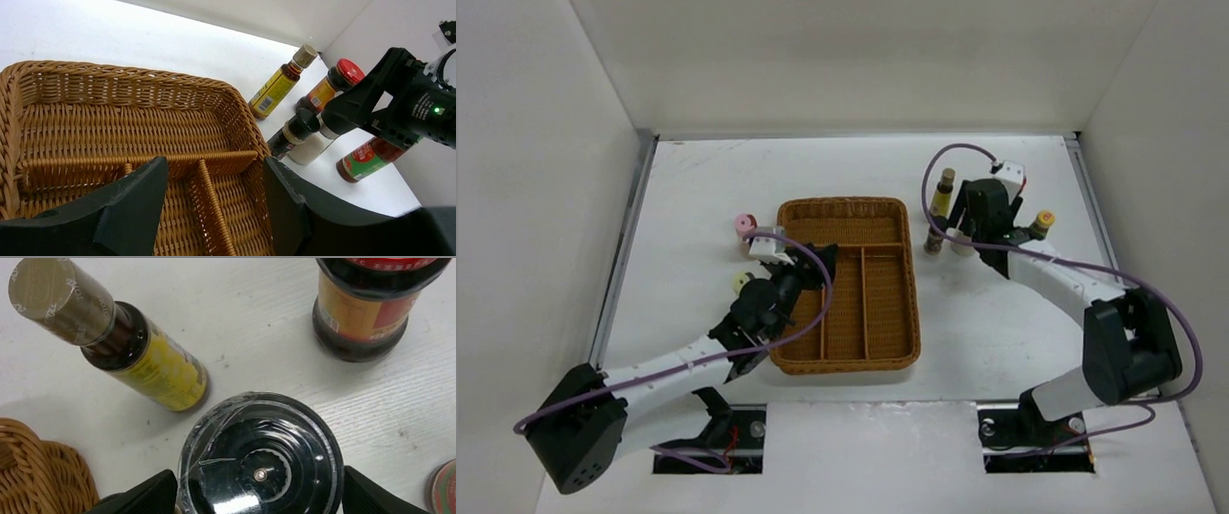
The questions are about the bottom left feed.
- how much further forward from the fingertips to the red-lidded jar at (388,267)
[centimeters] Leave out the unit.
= 5.8
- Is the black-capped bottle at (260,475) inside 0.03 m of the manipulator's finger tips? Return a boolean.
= True
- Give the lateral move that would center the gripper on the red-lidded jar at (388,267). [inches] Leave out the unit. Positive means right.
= 2.1
